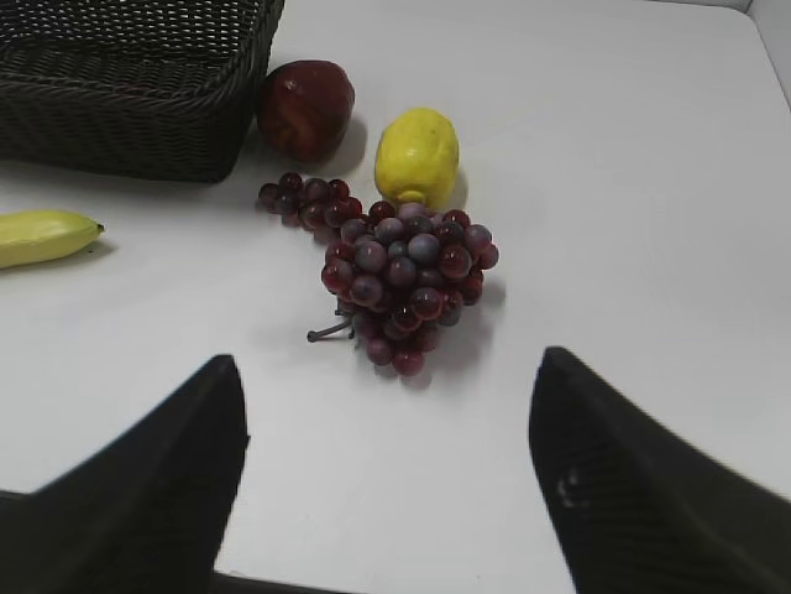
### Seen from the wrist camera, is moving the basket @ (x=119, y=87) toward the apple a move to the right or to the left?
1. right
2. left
1

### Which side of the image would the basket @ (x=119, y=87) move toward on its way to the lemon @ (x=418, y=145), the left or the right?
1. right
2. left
1

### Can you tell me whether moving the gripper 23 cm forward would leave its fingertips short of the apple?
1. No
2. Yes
2

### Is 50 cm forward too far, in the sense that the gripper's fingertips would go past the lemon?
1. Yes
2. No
1

